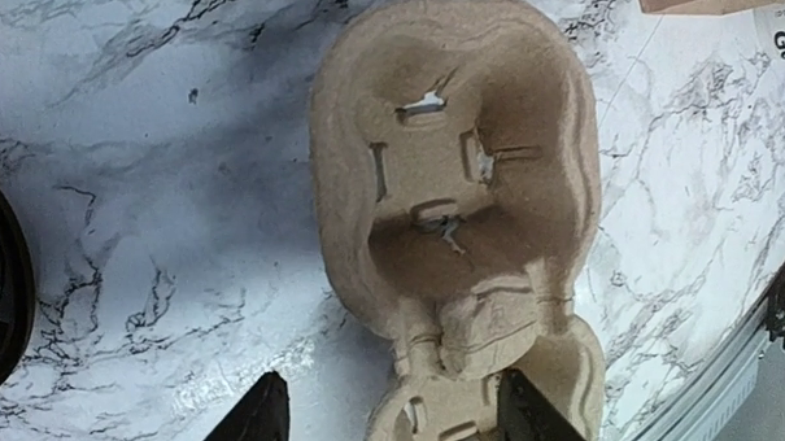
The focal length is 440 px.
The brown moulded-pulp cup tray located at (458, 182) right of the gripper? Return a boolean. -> True
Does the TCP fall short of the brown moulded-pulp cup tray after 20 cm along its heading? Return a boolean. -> False
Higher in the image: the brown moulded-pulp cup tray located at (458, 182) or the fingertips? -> The brown moulded-pulp cup tray located at (458, 182)
